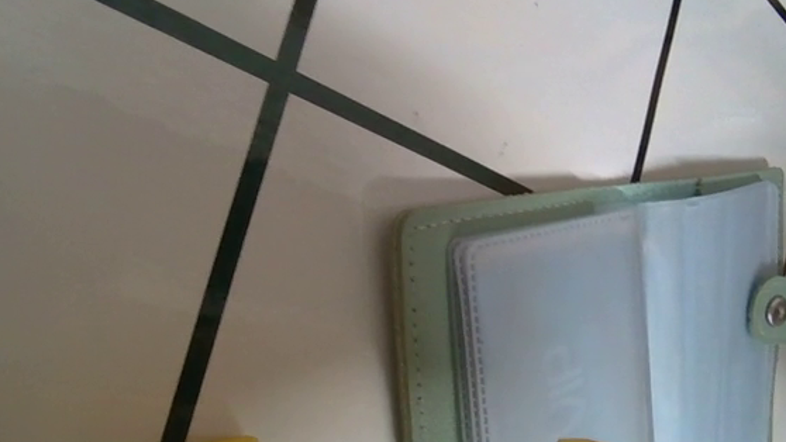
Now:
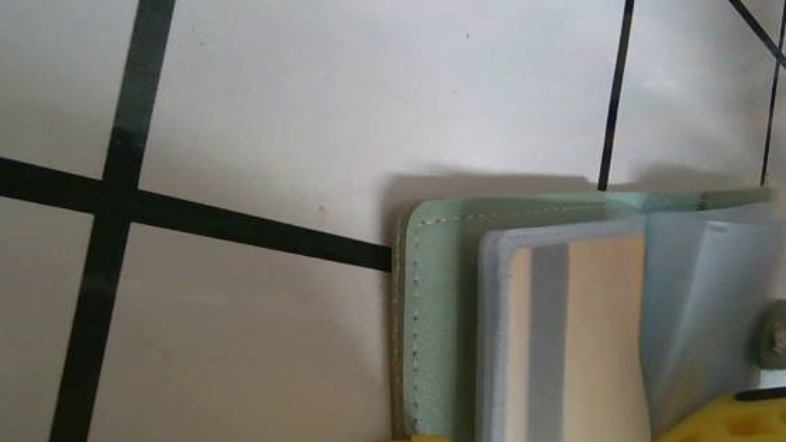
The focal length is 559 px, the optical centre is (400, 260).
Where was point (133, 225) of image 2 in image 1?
[290, 96]
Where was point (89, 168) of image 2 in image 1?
[269, 49]
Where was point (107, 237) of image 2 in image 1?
[272, 104]
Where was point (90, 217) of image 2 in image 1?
[266, 85]
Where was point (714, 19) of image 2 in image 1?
[760, 22]
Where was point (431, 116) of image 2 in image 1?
[507, 60]
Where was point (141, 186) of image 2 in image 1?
[298, 69]
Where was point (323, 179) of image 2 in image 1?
[422, 92]
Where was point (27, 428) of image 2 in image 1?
[209, 224]
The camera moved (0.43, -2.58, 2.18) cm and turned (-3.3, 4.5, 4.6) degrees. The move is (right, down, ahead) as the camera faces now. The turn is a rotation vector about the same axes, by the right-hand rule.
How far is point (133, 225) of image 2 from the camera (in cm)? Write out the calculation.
Match in image 1: (290, 96)
Lens distortion: small
With the camera's turn undone = (290, 96) rotated by (3.3, -4.5, -4.6) degrees = (226, 68)
Disparity in y = 68 − 225 = -157 px
Pixels from centre = 68 − 260 = -192 px
Depth = (focal length × move down − pixels from centre × move ahead) / disparity = (559 × (-2.58) − (-192) × 2.18) / (-157) = (-1442.22 − (-418.56)) / (-157) = -1023.66 / (-157) = 6.5 cm
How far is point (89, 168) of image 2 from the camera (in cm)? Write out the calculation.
Match in image 1: (269, 49)
Lens distortion: small
With the camera's turn undone = (269, 49) rotated by (3.3, -4.5, -4.6) degrees = (199, 20)
Disparity in y = 20 − 168 = -148 px
Pixels from centre = 20 − 260 = -240 px
Depth = (focal length × move down − pixels from centre × move ahead) / disparity = (559 × (-2.58) − (-240) × 2.18) / (-148) = (-1442.22 − (-523.2)) / (-148) = -919.02 / (-148) = 6.2 cm
